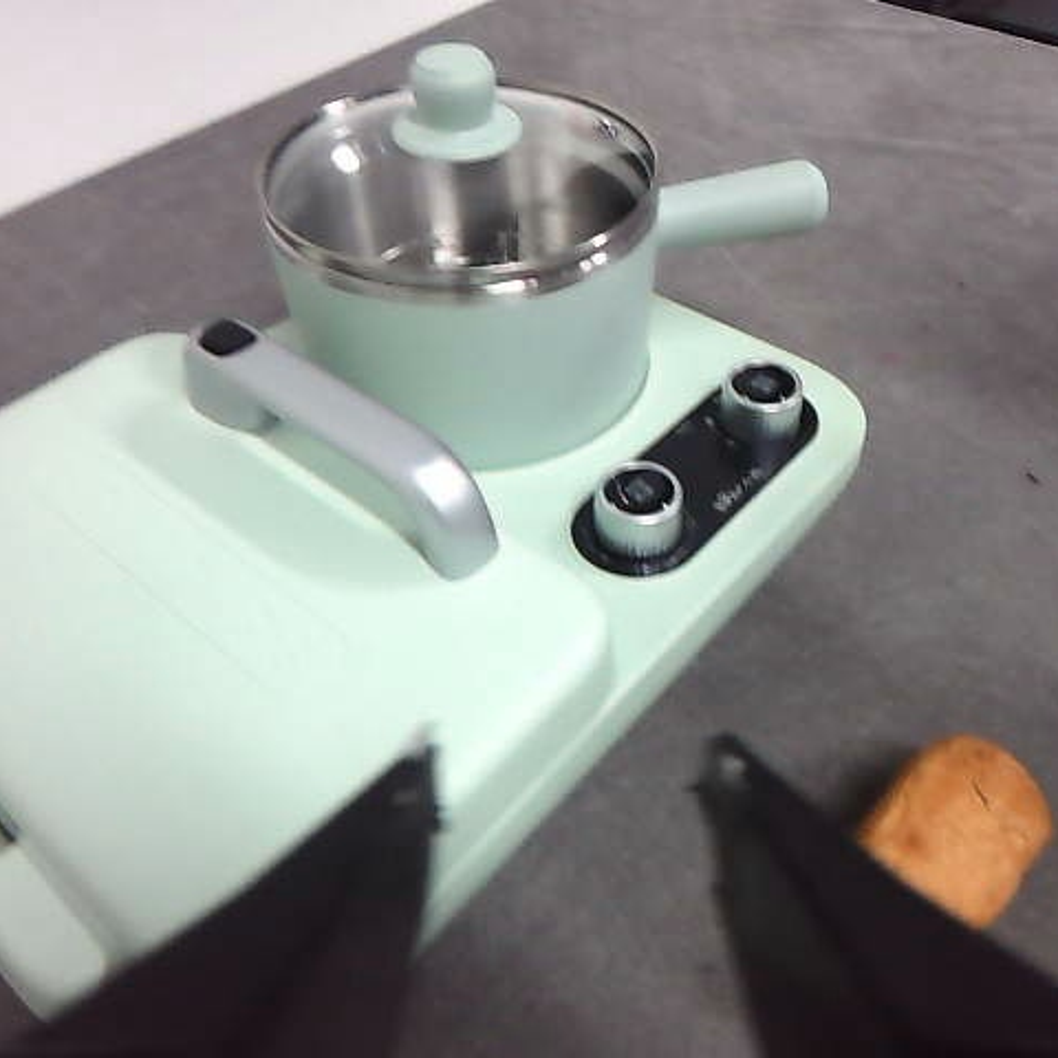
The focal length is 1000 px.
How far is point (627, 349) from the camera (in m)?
0.409
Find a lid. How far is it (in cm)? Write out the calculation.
Position in the image: (457, 186)
Edges: (263, 170), (653, 170)
Size in pixels = 653 - 263 = 390 px
Actual size ≈ 15.2 cm
Distance from the camera = focal length × actual size / size in pixels = 1000 × 15.2 / 390 = 39.0 cm
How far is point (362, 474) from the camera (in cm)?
36.0
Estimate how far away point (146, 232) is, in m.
0.645
